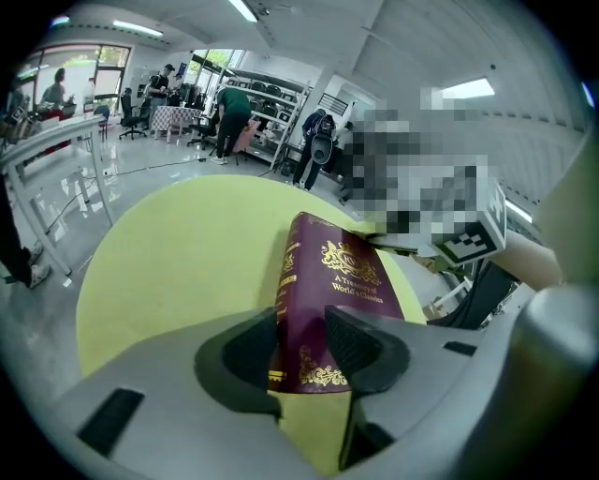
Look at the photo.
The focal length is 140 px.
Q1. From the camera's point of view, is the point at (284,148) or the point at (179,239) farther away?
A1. point at (284,148)

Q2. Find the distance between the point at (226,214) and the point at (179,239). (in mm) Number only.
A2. 82

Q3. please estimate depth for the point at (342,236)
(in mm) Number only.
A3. 211

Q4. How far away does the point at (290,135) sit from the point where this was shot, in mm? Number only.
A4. 2781

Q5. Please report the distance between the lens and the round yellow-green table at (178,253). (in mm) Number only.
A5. 124

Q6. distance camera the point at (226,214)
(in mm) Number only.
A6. 202

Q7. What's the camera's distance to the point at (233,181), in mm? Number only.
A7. 282

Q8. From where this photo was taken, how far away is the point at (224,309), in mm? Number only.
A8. 112

